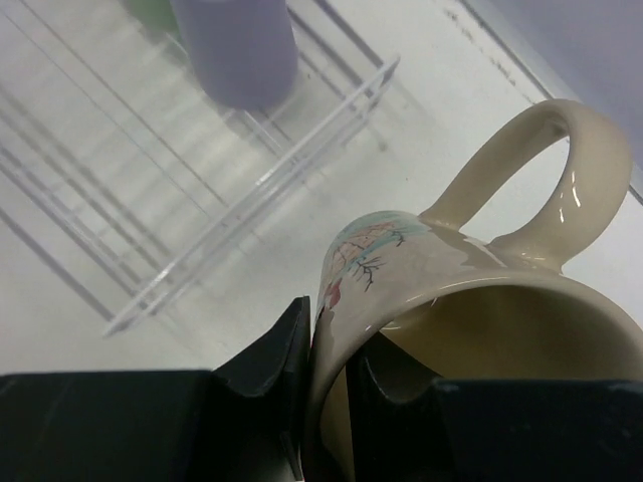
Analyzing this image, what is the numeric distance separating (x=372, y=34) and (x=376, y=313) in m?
0.36

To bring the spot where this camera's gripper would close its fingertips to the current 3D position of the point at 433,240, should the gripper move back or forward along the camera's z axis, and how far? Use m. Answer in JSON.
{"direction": "back", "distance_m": 0.020}

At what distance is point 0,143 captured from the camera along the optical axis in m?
0.35

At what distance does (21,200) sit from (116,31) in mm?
178

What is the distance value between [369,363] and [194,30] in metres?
0.24

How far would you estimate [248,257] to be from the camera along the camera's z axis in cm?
37.3

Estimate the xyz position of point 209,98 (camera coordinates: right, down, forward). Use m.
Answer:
(-0.113, -0.139, 0.369)

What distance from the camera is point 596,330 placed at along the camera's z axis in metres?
0.12

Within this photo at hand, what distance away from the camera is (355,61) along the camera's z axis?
38.1 centimetres

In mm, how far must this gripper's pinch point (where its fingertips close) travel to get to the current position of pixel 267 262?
232

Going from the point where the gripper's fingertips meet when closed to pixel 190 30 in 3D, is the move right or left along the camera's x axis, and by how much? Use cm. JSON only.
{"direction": "left", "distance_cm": 8.5}

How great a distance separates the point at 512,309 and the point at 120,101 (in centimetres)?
37.4

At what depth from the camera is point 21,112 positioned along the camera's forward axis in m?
0.35

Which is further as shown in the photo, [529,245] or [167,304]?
[167,304]

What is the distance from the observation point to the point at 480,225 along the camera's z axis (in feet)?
1.28

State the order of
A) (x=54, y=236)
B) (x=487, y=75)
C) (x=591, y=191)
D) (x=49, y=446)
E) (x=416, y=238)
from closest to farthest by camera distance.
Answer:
(x=49, y=446)
(x=591, y=191)
(x=416, y=238)
(x=54, y=236)
(x=487, y=75)

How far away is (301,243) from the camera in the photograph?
0.38m

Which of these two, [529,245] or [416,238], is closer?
[529,245]

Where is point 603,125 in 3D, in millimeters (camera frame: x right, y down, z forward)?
(80, -36, 115)

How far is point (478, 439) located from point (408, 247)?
101 mm

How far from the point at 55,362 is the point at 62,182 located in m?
0.17

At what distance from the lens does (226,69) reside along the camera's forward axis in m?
0.27

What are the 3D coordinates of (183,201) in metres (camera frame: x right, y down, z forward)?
(-0.136, -0.043, 0.368)

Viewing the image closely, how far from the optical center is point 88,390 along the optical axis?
33mm

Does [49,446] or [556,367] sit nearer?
[49,446]

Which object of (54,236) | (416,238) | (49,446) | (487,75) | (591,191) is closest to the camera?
(49,446)

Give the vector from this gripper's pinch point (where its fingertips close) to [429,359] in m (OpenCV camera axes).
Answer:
(0.046, 0.032, 0.026)
